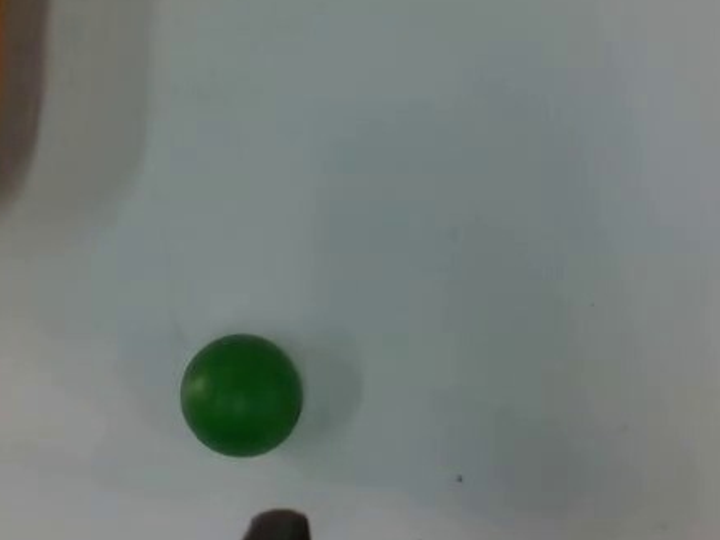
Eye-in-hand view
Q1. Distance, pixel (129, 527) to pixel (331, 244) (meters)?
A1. My estimate is 0.13 m.

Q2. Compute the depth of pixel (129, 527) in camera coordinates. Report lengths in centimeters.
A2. 37 cm.

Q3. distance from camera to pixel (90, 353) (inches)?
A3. Roughly 15 in.

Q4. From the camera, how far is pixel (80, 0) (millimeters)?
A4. Its depth is about 450 mm.

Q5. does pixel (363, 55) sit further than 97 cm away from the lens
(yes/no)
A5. No.

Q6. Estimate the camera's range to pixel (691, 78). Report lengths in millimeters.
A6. Maybe 418 mm.

